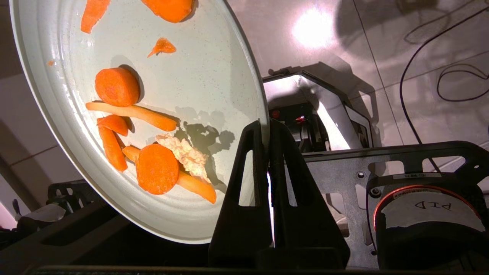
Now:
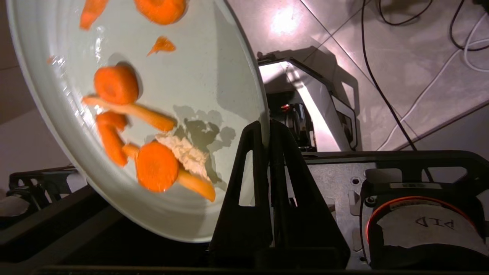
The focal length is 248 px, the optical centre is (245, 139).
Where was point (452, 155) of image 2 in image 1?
[450, 145]
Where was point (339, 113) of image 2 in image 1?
[354, 122]
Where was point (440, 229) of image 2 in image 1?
[437, 210]
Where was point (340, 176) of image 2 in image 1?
[346, 171]
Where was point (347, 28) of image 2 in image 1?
[357, 41]
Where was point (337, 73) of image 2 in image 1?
[350, 84]
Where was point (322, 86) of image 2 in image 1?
[335, 96]
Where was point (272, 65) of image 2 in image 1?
[285, 79]
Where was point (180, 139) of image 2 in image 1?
moved
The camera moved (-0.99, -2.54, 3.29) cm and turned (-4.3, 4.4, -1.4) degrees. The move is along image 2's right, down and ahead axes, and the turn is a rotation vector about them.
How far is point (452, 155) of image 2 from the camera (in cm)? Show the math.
Same point in image 1: (450, 145)
Lens distortion: small
Without the rotation = (450, 145) rotated by (4.3, -4.4, 1.4) degrees = (420, 131)
Disparity in x = 420 - 452 = -32 px
Pixels from centre = 420 - 245 = 175 px
Depth = (focal length · move right - pixels from centre · move ahead) / disparity = (248 · (-0.99) - 175 · 3.29) / (-32) = (-245.52 - 575.75) / (-32) = -821.27 / (-32) = 25.7 cm
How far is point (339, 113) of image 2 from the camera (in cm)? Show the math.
Same point in image 1: (354, 122)
Lens distortion: small
Without the rotation = (354, 122) rotated by (4.3, -4.4, 1.4) degrees = (333, 106)
Disparity in y = 106 - 113 = -7 px, too small to triangulate
Depth ≈ 82.1 cm
